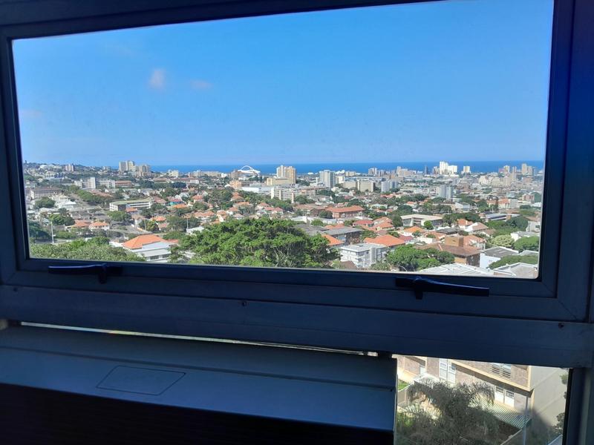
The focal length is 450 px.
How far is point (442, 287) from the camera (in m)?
0.606
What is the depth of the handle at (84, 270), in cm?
74.7
